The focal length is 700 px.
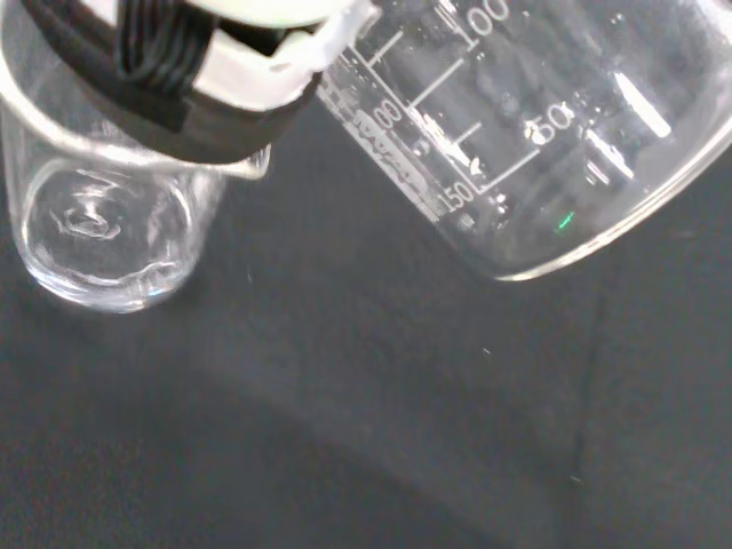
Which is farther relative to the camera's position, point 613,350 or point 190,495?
point 613,350

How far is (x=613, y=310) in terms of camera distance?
34.5cm

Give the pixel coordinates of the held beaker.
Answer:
(538, 136)

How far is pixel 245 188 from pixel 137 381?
0.307 feet

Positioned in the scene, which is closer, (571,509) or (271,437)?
(271,437)

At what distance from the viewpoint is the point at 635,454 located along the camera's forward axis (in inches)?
12.22

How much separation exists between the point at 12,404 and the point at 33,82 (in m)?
0.101

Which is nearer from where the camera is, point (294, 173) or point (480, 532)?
point (480, 532)

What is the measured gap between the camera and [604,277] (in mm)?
353

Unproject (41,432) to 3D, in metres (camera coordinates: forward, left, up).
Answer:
(0.224, 0.104, -0.050)

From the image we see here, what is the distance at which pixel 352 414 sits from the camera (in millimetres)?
267

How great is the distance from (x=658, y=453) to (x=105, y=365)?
0.777ft

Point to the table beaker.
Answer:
(97, 235)

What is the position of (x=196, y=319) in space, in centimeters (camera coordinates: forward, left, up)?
(26.0, 6.4, -1.6)

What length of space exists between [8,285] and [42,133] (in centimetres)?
9.6

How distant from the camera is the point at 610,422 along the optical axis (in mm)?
313

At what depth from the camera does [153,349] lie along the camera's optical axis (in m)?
0.249

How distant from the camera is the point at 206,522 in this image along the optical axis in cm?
23.1

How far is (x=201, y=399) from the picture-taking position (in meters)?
0.248
